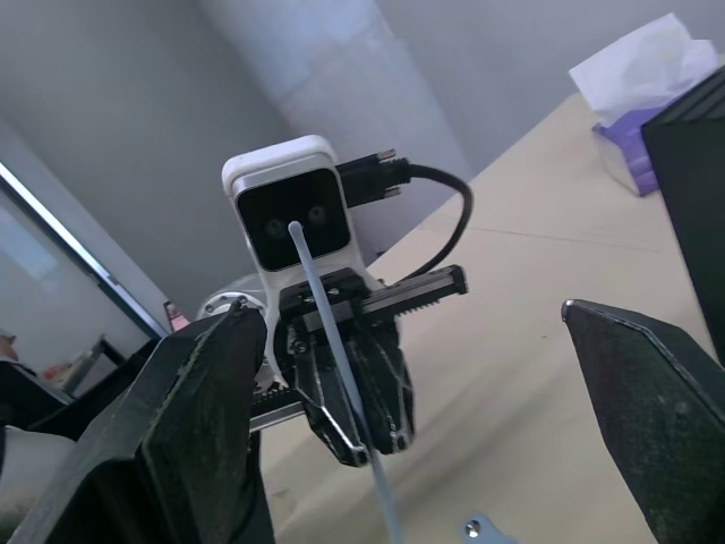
In this picture, how far from the camera is the surface at 675,441? Reply in plain English. The camera is 6.5 centimeters from the surface at 675,441.
Guess how far the surface at 617,69 is from the lens. Reply in plain English. I'd estimate 45.1 centimeters.
Quick one: depth of the surface at 647,501? Reply in plain English. It's roughly 7.2 centimeters from the lens.
I need the actual distance from the surface at 631,151 to the surface at 408,240, not the on-screen one. Reply in plain English. It comes to 34.7 centimeters.
How far would I have to move to get from the surface at 155,394 to the surface at 647,493 in a straight line? Reply in plain English. ~7.8 centimeters
distance from camera to the surface at 155,394? Reply in plain English. It's about 6.2 centimeters away.
Estimate the distance between the camera and the surface at 647,493. Reply in plain English. Estimated at 7.2 centimeters.
I want the one farther from the camera, the surface at 631,151 or the surface at 408,240. Reply in plain English. Probably the surface at 408,240.
